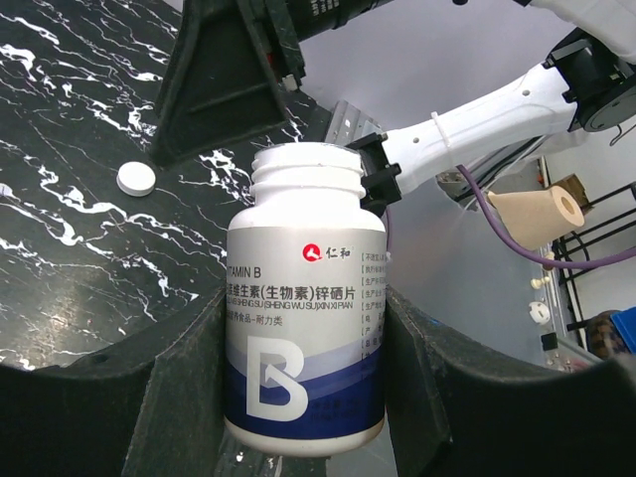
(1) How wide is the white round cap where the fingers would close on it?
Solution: 0.040 metres.
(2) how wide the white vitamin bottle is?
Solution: 0.047 metres.
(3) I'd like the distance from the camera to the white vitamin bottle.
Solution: 0.101 metres.
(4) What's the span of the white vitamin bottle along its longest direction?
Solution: 0.084 metres.
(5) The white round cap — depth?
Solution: 0.437 metres.
